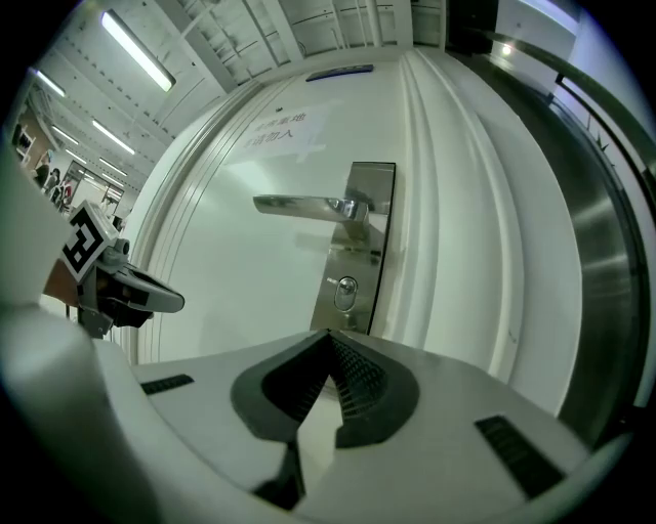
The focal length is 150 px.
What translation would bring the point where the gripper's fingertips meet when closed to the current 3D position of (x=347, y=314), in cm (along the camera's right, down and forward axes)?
(2.8, 1.2, 6.5)

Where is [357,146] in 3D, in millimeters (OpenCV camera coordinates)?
(51, -209, 251)

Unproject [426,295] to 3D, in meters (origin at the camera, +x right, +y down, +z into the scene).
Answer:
(0.094, 0.036, 0.134)

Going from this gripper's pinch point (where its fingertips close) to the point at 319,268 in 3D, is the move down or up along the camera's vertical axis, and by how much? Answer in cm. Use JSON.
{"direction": "up", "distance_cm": 3.9}

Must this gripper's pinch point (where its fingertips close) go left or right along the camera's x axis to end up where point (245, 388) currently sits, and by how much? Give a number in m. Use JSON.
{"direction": "left", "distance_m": 0.026}

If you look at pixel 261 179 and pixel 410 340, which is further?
pixel 261 179

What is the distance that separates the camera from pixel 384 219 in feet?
0.623

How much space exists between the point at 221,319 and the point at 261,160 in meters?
0.355

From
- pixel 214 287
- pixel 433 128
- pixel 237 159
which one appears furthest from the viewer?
pixel 237 159

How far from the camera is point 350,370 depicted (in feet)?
0.268

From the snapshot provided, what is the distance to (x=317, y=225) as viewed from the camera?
0.734 feet

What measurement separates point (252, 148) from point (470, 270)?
20.70 inches

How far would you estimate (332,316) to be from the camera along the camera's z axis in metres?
0.175

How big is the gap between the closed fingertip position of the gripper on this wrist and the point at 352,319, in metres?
0.072

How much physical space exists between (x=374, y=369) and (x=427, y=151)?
263 mm

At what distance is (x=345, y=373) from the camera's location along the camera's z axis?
0.085 m

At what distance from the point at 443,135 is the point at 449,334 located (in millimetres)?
266

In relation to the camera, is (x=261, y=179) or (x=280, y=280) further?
(x=261, y=179)

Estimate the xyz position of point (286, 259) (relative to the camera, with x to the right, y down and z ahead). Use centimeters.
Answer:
(-6.4, 0.1, 22.2)

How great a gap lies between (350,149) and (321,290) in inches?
9.99

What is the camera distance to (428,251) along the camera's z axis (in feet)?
0.473

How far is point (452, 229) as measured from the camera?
0.444ft

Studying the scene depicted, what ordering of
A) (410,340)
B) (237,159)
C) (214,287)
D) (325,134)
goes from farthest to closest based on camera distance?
(237,159) → (325,134) → (214,287) → (410,340)

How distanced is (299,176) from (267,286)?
0.659 feet

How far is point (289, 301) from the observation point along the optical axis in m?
0.203

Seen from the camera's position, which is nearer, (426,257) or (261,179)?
(426,257)

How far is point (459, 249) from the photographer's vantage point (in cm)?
12.7
